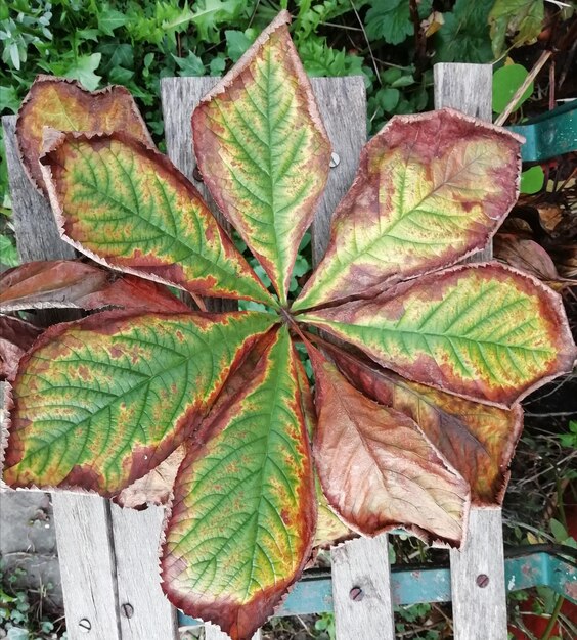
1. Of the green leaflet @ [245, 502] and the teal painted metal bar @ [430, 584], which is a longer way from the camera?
The teal painted metal bar
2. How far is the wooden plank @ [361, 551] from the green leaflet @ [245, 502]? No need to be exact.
23 cm
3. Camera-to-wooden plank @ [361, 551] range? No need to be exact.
83 cm
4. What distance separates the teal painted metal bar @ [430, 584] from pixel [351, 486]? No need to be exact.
25 cm
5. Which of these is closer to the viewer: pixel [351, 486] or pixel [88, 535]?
Pixel [351, 486]
